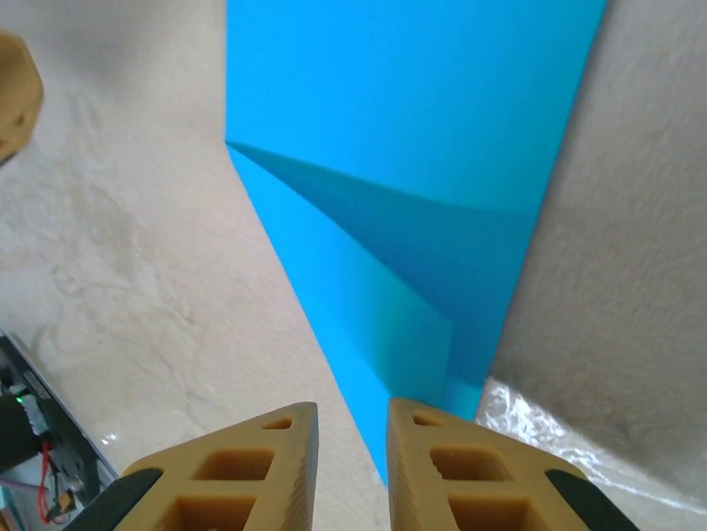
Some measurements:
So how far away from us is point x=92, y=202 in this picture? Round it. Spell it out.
nine inches

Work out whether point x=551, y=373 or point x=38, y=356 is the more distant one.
point x=38, y=356

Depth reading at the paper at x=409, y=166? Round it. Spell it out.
four inches

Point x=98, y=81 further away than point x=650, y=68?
yes

